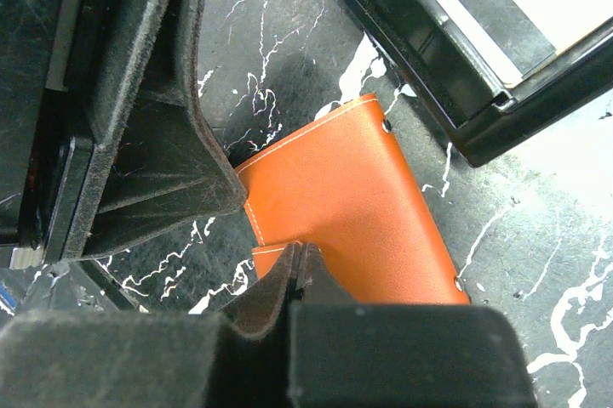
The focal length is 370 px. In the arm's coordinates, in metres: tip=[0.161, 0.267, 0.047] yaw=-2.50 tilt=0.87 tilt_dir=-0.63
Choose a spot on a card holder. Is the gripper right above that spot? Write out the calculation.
Card holder: pixel (346, 200)
Going straight down, the gripper lands at: (326, 239)
Offset right in the picture ≈ 0.015 m
Offset up in the picture ≈ 0.020 m
Picture right, in the arm's axes = (cos(yaw), sin(yaw)) = (cos(-2.50), sin(-2.50)) = (-0.801, -0.598)
Picture up, in the arm's axes = (-sin(yaw), cos(yaw)) = (0.598, -0.801)
Move = offset right · picture right + offset up · picture up = 0.015 · (-0.801, -0.598) + 0.020 · (0.598, -0.801) = (0.000, -0.025) m
Target = tip + move = (0.161, 0.267) + (0.000, -0.025) = (0.161, 0.242) m
Length of the move = √(0.000² + (-0.025)²) = 0.025 m
Lined up (within 0.02 m)? 0.025 ≥ 0.02, so no
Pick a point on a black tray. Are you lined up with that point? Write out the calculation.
Black tray: pixel (469, 93)
Going straight down, the gripper lands at: (326, 239)
Offset right in the picture ≈ 0.063 m
Offset up in the picture ≈ 0.056 m
Picture right, in the arm's axes = (cos(yaw), sin(yaw)) = (cos(-2.50), sin(-2.50)) = (-0.801, -0.598)
Picture up, in the arm's axes = (-sin(yaw), cos(yaw)) = (0.598, -0.801)
Move = offset right · picture right + offset up · picture up = 0.063 · (-0.801, -0.598) + 0.056 · (0.598, -0.801) = (-0.017, -0.083) m
Target = tip + move = (0.161, 0.267) + (-0.017, -0.083) = (0.144, 0.184) m
Length of the move = √((-0.017)² + (-0.083)²) = 0.085 m
Lined up (within 0.02 m)? 0.085 ≥ 0.02, so no
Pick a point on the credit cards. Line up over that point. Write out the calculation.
Credit cards: pixel (558, 17)
Going straight down, the gripper lands at: (326, 239)
Offset right in the picture ≈ 0.092 m
Offset up in the picture ≈ 0.083 m
Picture right, in the arm's axes = (cos(yaw), sin(yaw)) = (cos(-2.50), sin(-2.50)) = (-0.801, -0.598)
Picture up, in the arm's axes = (-sin(yaw), cos(yaw)) = (0.598, -0.801)
Move = offset right · picture right + offset up · picture up = 0.092 · (-0.801, -0.598) + 0.083 · (0.598, -0.801) = (-0.024, -0.121) m
Target = tip + move = (0.161, 0.267) + (-0.024, -0.121) = (0.137, 0.146) m
Length of the move = √((-0.024)² + (-0.121)²) = 0.123 m
Already lined up (within 0.02 m)? 0.123 ≥ 0.02, so no
